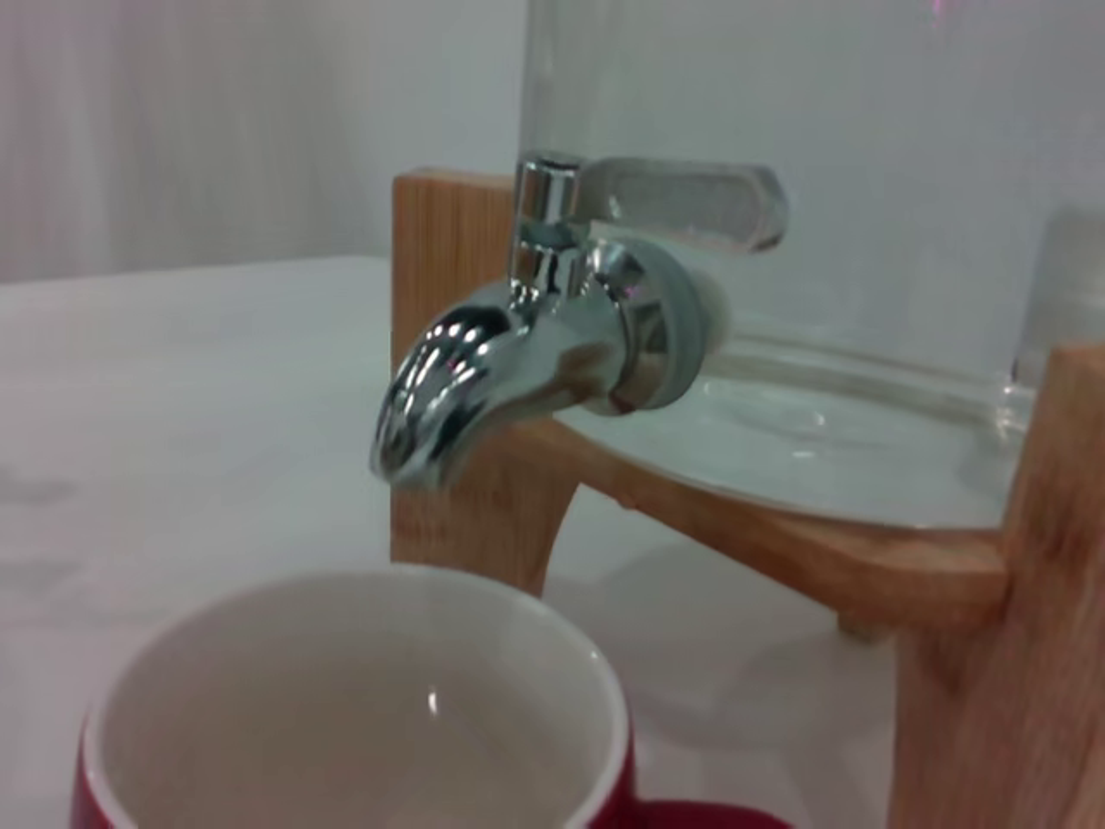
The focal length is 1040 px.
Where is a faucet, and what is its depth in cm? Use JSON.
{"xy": [596, 320], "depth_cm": 18.2}
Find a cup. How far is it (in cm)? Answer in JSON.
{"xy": [389, 698], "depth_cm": 19.5}
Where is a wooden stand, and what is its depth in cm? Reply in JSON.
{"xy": [995, 613], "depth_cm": 18.7}
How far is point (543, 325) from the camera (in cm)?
17.8
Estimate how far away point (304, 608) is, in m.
0.189
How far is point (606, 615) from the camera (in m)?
0.346
